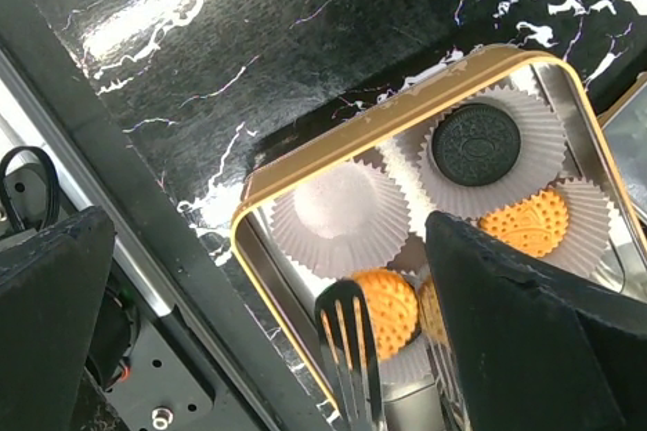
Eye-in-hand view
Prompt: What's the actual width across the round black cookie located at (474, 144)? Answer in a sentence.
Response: Side to side, the width of the round black cookie located at (474, 144) is about 5 cm.

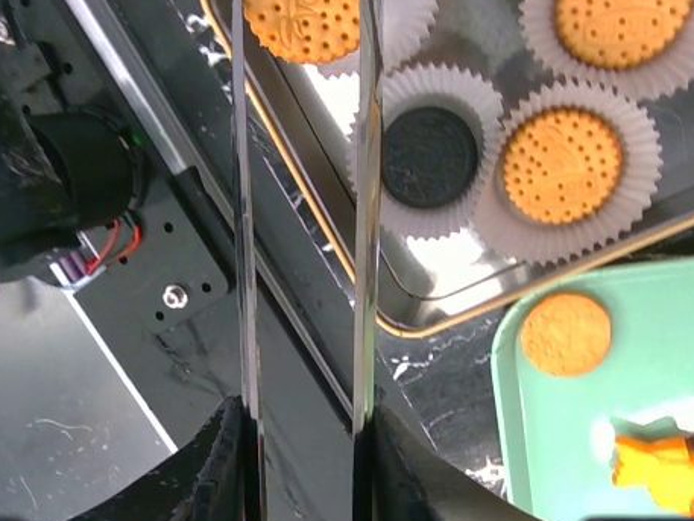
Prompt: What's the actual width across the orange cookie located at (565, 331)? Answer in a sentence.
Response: Side to side, the width of the orange cookie located at (565, 331) is about 4 cm.

